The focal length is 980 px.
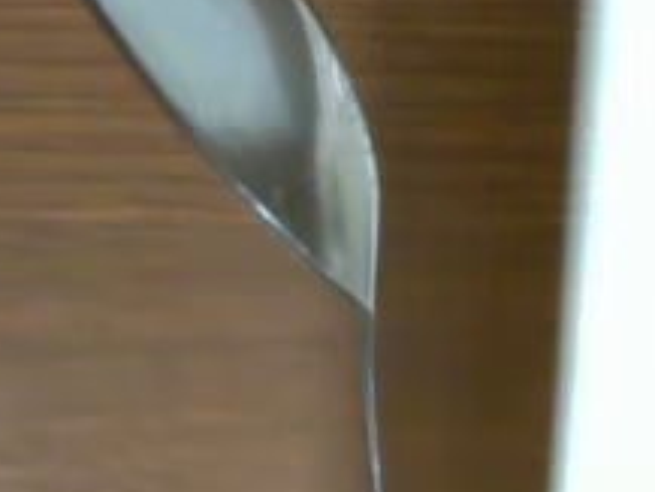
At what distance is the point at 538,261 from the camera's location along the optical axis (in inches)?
9.19

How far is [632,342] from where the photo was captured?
0.790 feet

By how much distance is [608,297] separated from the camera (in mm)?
238

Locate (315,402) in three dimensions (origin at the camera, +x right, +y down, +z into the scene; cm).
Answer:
(-0.3, 3.8, 23.5)

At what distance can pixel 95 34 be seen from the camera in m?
0.210

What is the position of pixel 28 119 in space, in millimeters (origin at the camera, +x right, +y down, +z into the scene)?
(-63, -26, 212)

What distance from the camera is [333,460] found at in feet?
0.785

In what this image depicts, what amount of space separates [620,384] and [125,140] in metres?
0.134

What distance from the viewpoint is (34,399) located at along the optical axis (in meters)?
0.226

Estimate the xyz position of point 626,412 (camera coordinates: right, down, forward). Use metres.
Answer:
(0.077, 0.043, 0.246)

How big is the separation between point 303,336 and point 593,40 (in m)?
0.095

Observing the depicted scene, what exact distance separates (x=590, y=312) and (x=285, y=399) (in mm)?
78

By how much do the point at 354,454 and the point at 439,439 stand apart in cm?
2.1

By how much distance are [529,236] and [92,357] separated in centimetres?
10.5

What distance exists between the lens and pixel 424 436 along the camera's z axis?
24.1cm

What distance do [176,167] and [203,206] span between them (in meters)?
0.010

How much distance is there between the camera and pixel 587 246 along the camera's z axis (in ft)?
0.767

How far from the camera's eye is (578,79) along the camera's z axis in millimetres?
224
